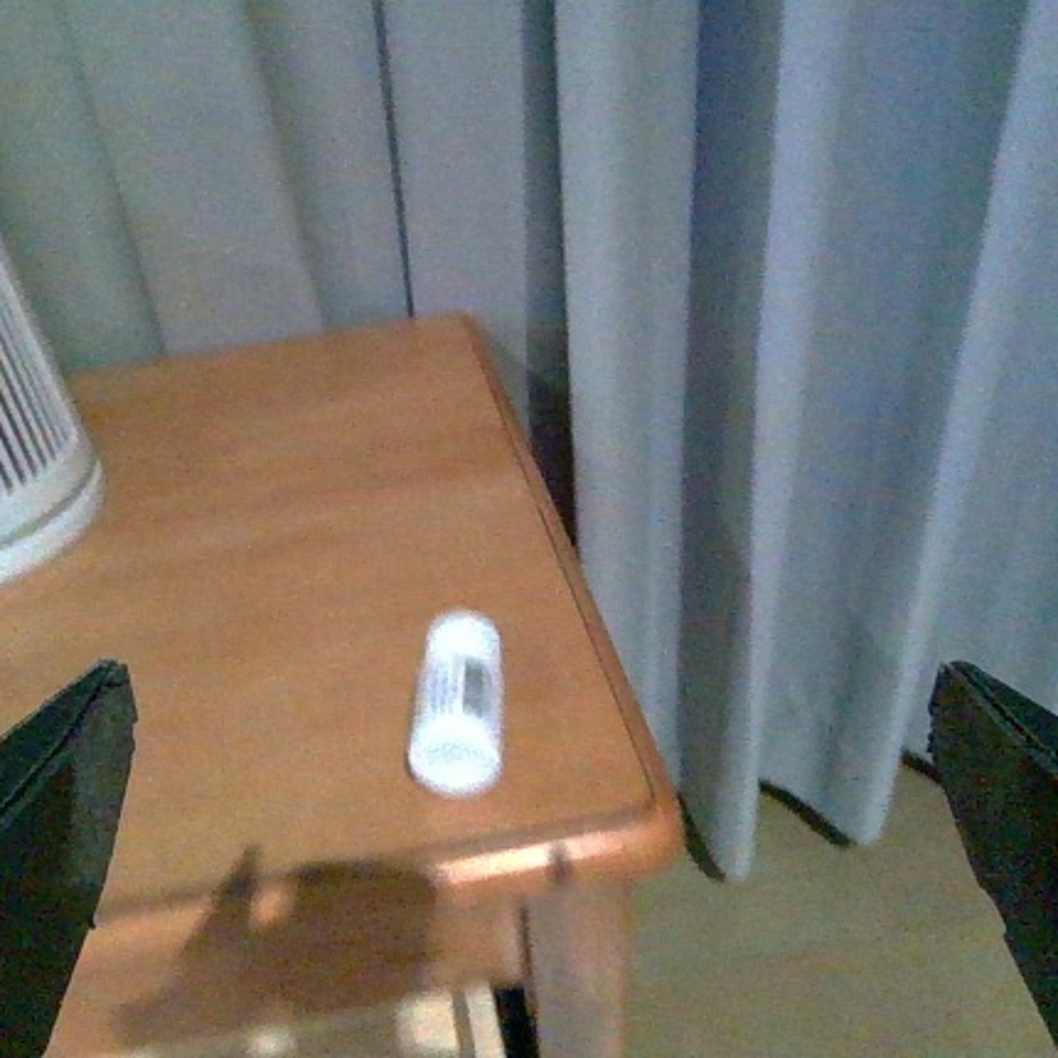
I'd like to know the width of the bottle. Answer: 0.03 m.
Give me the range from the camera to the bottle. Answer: 0.32 m.
